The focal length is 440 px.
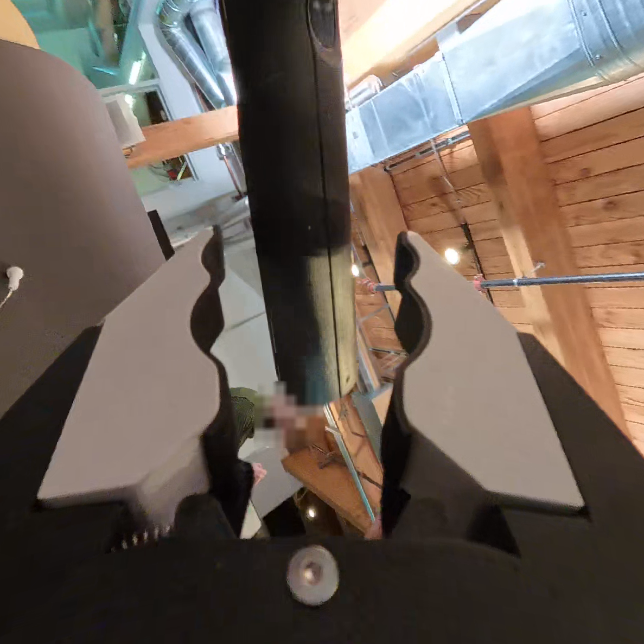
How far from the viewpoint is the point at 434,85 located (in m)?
1.806

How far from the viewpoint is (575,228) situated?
2503 millimetres

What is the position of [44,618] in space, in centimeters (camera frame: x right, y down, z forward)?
(-2.9, 3.1, 4.9)

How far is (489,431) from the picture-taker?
2.92 inches

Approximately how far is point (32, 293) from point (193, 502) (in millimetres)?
348

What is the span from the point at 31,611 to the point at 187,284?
2.61 inches

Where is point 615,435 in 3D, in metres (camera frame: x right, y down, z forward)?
(0.047, 0.017, 0.075)

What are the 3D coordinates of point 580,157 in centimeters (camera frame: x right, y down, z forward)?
(138.4, -90.2, 229.4)

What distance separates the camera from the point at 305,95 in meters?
0.106

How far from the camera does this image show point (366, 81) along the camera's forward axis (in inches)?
93.64

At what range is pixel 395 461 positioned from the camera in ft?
0.258

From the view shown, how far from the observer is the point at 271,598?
2.03 inches

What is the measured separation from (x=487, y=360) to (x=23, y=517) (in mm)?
79

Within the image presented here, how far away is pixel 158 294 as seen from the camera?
3.92 inches

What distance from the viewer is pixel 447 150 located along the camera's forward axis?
292.3 centimetres
